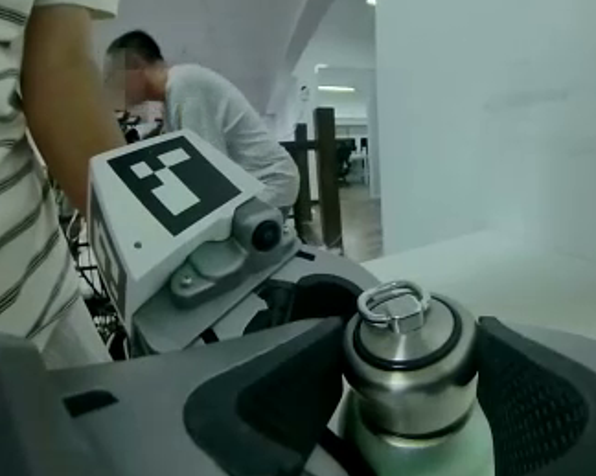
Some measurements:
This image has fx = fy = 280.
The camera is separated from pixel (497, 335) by 6.9 cm.
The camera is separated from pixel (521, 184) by 39.3 cm.
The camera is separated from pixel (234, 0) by 276.3 cm.
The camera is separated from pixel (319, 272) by 17.2 cm.
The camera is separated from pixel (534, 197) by 37.0 cm.
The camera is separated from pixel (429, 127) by 65.4 cm.
